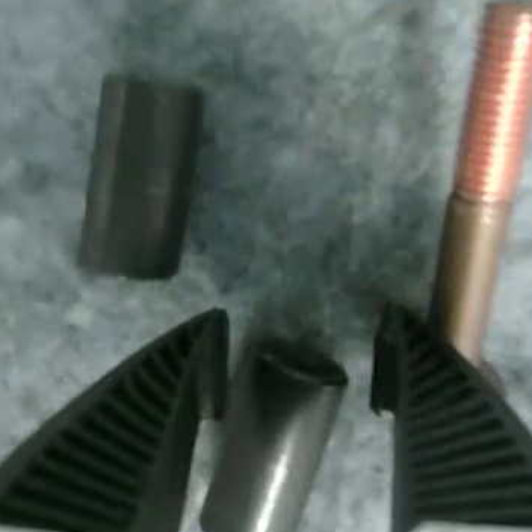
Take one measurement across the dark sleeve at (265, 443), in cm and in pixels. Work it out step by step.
Real span ≈ 1.9 cm
Edge pixels: (220, 427), (319, 462)
Span in pixels = √((319 − 220)² + (462 − 427)²) = 105 px
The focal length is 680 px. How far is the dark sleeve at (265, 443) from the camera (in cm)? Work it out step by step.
Distance = focal length × real span / span in pixels = 680 × 1.9 / 105 = 12.3 cm
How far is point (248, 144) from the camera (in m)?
0.125
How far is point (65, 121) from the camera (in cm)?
12.7
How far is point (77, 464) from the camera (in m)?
0.088
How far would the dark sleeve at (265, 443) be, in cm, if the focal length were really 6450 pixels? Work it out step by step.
Distance = focal length × real span / span in pixels = 6450 × 1.9 / 105 = 116.7 cm
